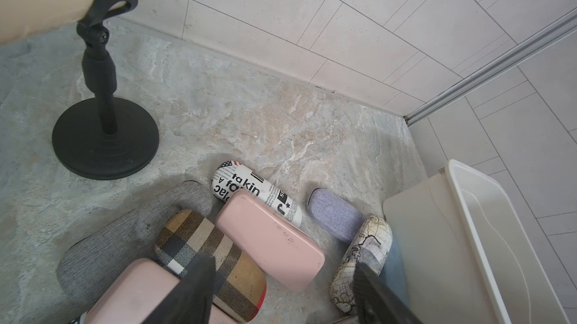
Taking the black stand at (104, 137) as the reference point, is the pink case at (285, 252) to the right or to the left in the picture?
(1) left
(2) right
(2)
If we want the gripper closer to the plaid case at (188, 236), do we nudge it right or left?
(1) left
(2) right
(1)
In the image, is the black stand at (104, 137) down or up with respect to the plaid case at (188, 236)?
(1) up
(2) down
(1)
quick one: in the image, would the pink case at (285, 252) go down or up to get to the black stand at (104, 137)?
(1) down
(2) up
(2)
